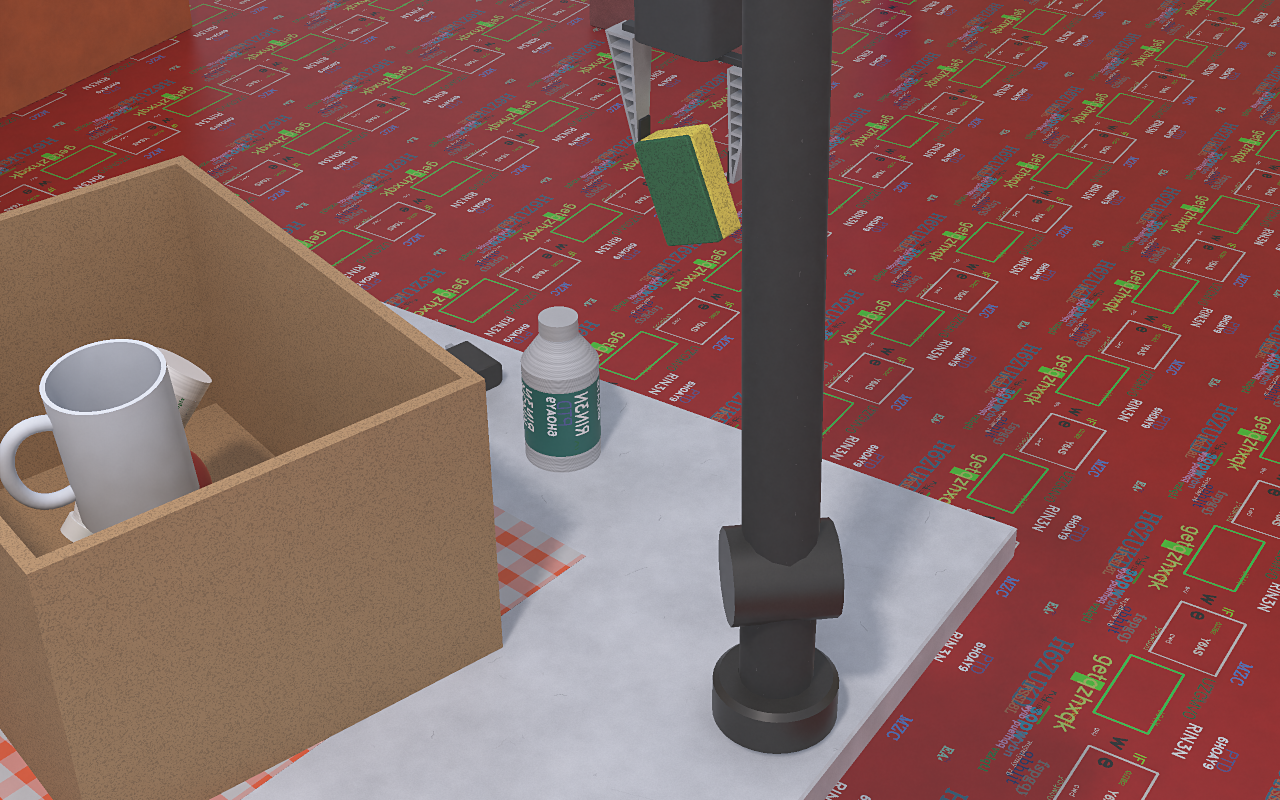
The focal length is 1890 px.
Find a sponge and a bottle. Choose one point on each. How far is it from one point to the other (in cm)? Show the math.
Sponge: at (687, 185), depth ≈ 143.4 cm
Bottle: at (561, 395), depth ≈ 142.0 cm
Difference across the image ≈ 18.6 cm
Depth difference = 143.4 − 142.0 = 1.4 cm
Distance = √(difference across the image² + depth difference²) = √(18.6² + 1.4²) = 18.7 cm
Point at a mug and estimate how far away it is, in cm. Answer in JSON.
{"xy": [108, 444], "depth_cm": 110.2}
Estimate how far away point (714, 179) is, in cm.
143.5
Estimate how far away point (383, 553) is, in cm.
118.0
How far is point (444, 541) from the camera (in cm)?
121.0
